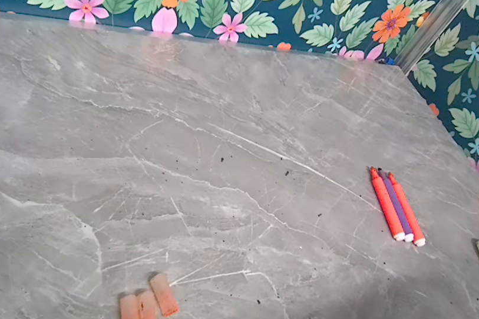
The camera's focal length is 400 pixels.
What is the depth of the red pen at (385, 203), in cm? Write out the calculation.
Actual size ≈ 11.4 cm
Endpoints: (371, 167), (400, 239)
Size in pixels = √((400 - 371)² + (239 - 167)²) = 78 px
Distance = focal length × actual size / size in pixels = 400 × 11.4 / 78 = 58.5 cm
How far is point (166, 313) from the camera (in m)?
0.368
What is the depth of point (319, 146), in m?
0.622
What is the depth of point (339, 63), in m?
0.813
